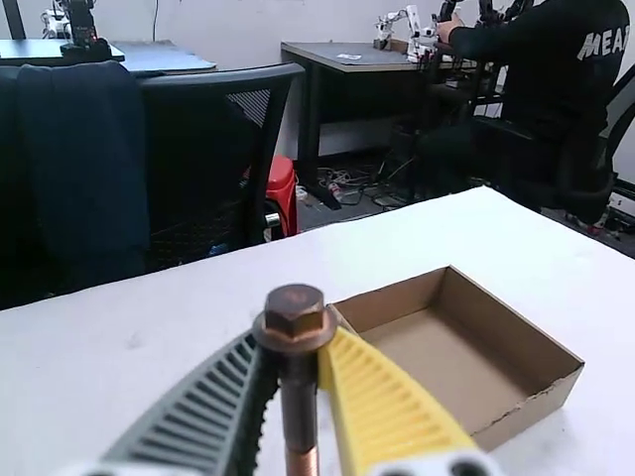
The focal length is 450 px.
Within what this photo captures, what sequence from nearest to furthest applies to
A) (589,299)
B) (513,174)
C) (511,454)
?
1. (511,454)
2. (589,299)
3. (513,174)

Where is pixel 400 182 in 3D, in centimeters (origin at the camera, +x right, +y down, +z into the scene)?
(46.1, -32.6, 254.4)

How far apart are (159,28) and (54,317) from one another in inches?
77.59

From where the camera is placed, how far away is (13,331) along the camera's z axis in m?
0.512

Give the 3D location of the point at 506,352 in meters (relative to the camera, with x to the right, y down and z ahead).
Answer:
(0.207, 0.124, 0.498)

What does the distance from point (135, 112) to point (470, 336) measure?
0.543m

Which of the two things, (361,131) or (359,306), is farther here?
(361,131)

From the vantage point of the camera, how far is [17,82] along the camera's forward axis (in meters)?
0.579

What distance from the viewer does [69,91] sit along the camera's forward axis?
1.947 ft

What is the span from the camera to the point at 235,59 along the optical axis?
233.9 centimetres

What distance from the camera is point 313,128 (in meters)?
2.459

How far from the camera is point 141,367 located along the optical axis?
0.471 meters

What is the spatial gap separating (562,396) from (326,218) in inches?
72.33

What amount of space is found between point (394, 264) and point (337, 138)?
2207 mm

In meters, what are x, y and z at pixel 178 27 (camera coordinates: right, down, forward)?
(-0.675, -1.019, 2.151)

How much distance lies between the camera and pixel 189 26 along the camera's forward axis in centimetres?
217.3

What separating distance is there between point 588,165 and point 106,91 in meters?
1.402

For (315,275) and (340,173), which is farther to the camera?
(340,173)

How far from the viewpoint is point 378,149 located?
2.963 metres

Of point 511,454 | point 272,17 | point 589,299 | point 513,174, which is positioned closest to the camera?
point 511,454

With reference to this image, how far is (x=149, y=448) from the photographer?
0.266 ft

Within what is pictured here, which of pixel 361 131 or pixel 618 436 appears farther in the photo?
pixel 361 131

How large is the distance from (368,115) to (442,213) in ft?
6.773
